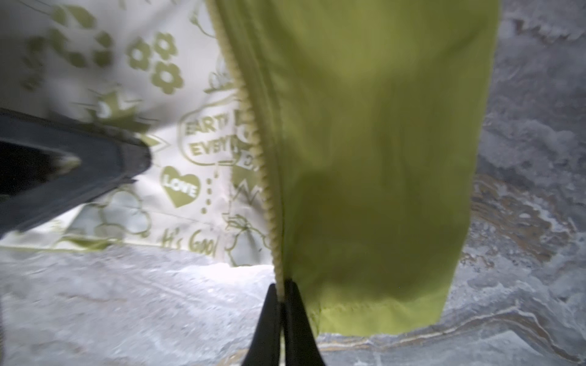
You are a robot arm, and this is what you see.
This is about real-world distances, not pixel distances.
A straight line from point (113, 304) to point (245, 303) would be 11.0 centimetres long.
Along the camera's viewing axis, point (135, 249) is 15.2 centimetres out.
From the camera's viewpoint, the farther of point (426, 83) and point (245, 303) is point (245, 303).
The distance between the lens and point (409, 19) is 10.0 centimetres.
